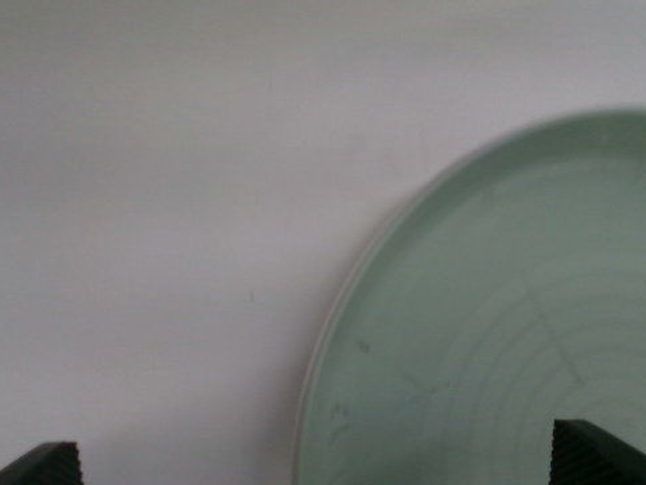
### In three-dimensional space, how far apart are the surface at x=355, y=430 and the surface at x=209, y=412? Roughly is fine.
4 centimetres

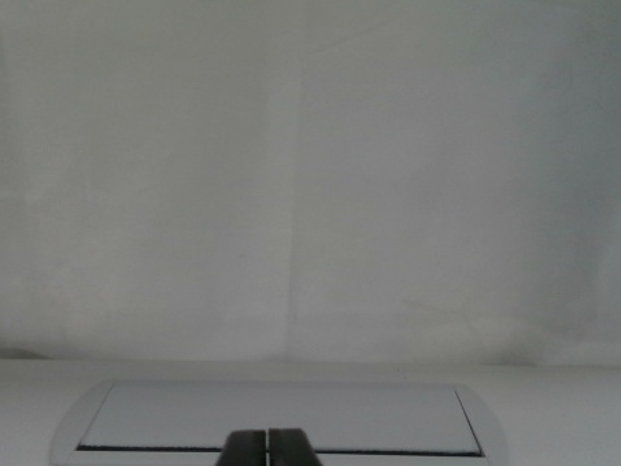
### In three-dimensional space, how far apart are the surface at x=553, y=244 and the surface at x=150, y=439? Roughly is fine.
37 centimetres

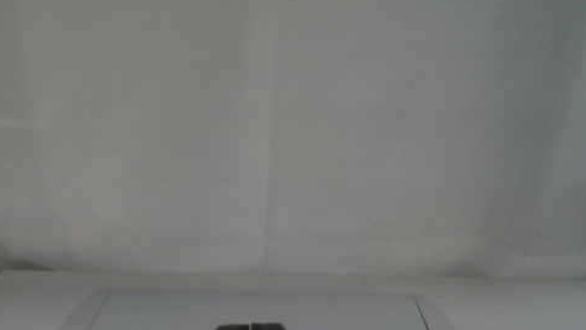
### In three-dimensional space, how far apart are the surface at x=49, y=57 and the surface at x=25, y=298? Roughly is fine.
23 centimetres

